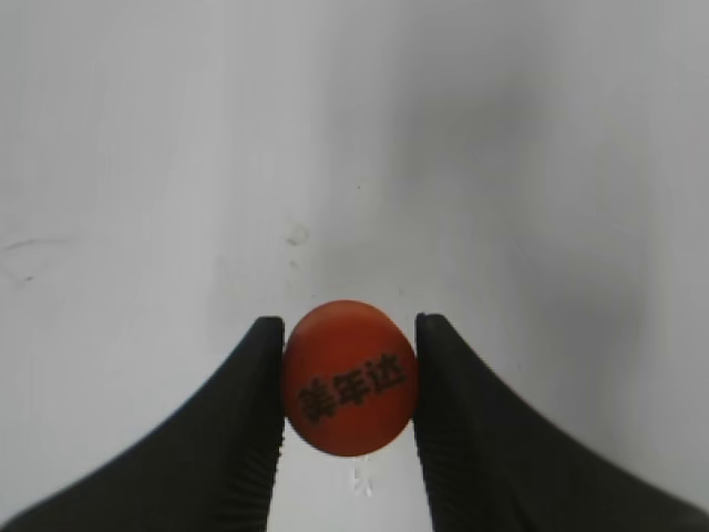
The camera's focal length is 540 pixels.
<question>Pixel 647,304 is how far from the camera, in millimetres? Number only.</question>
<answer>179</answer>
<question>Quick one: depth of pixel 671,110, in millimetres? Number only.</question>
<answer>180</answer>
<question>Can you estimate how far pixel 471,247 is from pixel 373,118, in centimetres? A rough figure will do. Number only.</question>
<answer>6</answer>
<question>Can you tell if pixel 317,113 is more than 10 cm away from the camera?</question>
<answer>yes</answer>
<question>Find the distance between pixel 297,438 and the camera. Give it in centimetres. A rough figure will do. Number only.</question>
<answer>19</answer>
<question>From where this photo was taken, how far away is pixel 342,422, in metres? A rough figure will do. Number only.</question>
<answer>0.10</answer>
